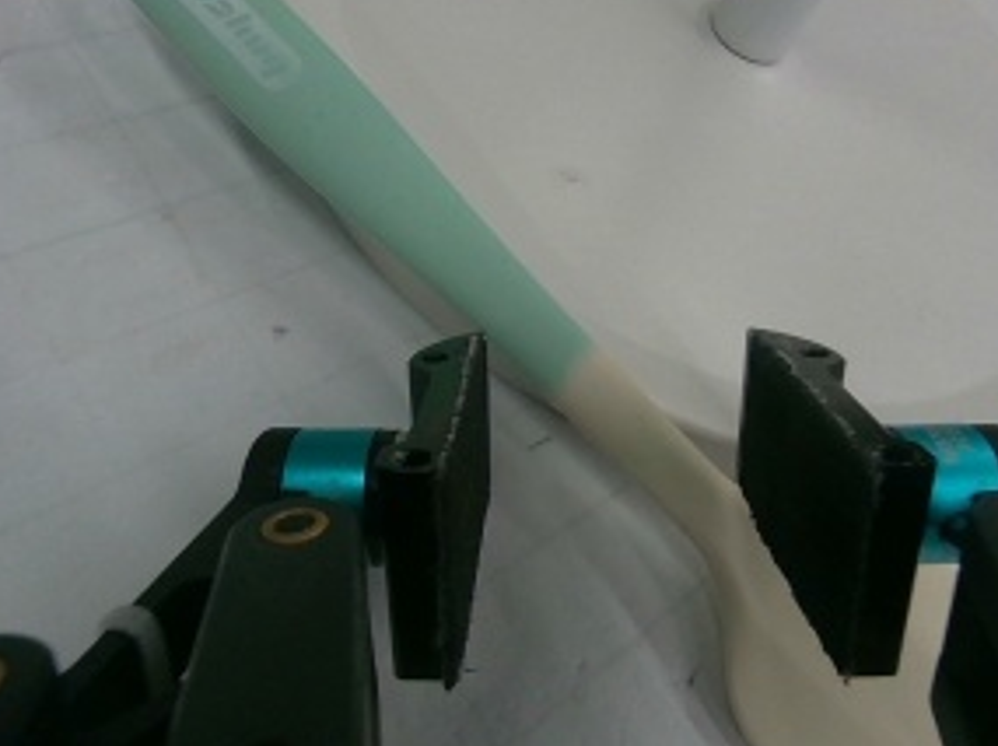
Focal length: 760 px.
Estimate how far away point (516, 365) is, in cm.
10.9
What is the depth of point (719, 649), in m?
0.119
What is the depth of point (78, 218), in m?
0.119
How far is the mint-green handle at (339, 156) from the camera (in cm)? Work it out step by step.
Physical span ≈ 1.7 cm
Edge pixels: (312, 184), (386, 110)
Apparent span = √((386 − 312)² + (184 − 110)²) = 105 px
Distance = focal length × physical span ÷ apparent span = 760 × 1.7 ÷ 105 = 12.3 cm
